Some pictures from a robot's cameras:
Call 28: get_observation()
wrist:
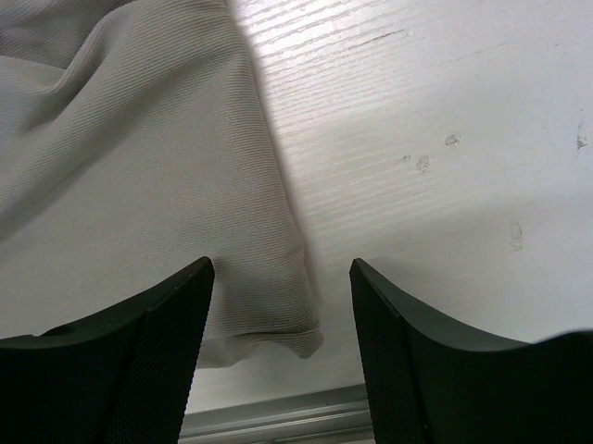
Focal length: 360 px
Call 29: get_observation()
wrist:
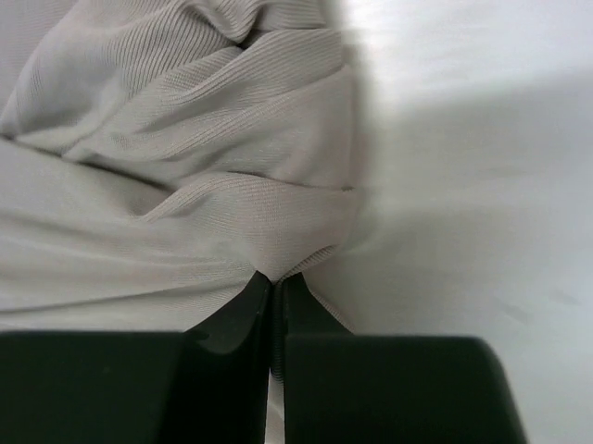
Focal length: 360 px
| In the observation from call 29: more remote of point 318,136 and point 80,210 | Point 80,210 |
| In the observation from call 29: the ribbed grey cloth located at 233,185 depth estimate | 0.123 m |
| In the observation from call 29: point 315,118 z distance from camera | 0.113 m |
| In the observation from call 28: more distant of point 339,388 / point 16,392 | Point 339,388 |
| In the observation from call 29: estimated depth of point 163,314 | 0.168 m |
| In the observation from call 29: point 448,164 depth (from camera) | 0.116 m |
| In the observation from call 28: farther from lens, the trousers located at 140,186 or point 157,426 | The trousers located at 140,186 |
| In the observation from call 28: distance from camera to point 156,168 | 0.166 m |
